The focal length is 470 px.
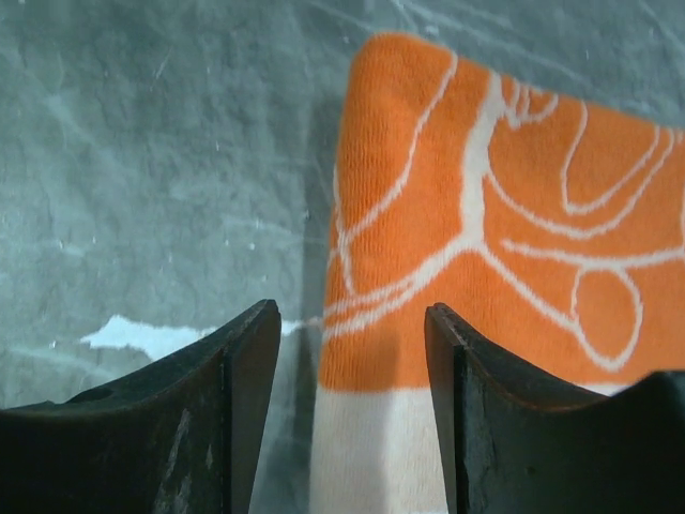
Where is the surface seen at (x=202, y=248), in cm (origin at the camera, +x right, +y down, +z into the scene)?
(-5.3, -0.3, 17.9)

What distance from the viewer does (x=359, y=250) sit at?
165mm

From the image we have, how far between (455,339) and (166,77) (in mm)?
153

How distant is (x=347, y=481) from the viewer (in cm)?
16.4

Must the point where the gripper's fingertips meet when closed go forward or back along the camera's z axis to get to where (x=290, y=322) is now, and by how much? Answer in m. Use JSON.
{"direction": "forward", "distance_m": 0.035}

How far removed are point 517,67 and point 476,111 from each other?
0.232 feet

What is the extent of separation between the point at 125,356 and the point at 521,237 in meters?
0.159

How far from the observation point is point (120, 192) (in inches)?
6.87

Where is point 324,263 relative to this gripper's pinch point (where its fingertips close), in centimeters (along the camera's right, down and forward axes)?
(-1.0, -1.5, 4.1)

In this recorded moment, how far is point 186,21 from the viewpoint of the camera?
18.9cm

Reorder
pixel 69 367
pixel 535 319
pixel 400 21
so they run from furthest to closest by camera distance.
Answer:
pixel 400 21
pixel 535 319
pixel 69 367

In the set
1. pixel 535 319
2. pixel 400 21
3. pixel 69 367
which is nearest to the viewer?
pixel 69 367

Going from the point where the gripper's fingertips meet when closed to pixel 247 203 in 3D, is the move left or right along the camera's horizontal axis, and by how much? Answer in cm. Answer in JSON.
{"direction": "left", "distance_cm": 4.0}

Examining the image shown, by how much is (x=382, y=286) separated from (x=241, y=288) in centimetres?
5.5

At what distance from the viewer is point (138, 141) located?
0.178 m

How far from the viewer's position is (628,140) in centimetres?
20.3

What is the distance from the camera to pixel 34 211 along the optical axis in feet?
0.547

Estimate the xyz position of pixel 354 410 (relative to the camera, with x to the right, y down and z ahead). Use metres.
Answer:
(0.004, 0.054, 0.163)

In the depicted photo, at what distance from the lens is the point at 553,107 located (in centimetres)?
18.9

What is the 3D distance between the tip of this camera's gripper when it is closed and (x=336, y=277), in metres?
0.021

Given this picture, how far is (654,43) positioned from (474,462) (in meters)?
0.294

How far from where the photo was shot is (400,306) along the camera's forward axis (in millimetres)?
168

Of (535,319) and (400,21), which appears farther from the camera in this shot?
(400,21)

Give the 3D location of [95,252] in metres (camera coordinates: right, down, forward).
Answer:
(-0.088, -0.002, 0.170)

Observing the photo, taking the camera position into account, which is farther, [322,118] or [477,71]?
[322,118]

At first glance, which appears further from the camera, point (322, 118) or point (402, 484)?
point (322, 118)

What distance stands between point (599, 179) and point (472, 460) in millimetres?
176
